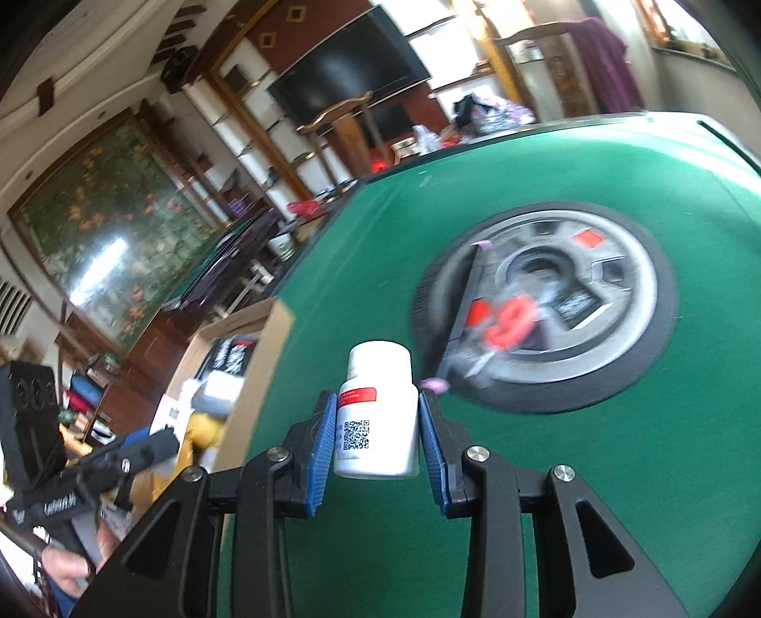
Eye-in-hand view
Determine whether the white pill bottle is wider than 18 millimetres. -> Yep
